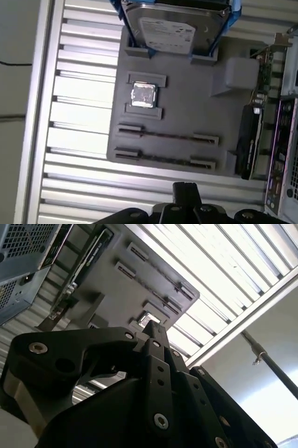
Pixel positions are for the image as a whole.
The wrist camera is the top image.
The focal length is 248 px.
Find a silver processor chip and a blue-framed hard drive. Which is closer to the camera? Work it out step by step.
Silver processor chip: pixel (143, 94), depth ~ 35.3 cm
Blue-framed hard drive: pixel (170, 27), depth ~ 25.9 cm
Depths: 25.9 < 35.3
Closer: blue-framed hard drive
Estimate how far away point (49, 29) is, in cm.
37.5
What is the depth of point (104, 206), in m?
0.374
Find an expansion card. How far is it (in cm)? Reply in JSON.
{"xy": [250, 143], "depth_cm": 29.4}
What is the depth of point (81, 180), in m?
0.374
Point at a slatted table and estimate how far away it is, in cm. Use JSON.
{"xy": [80, 43], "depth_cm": 37.1}
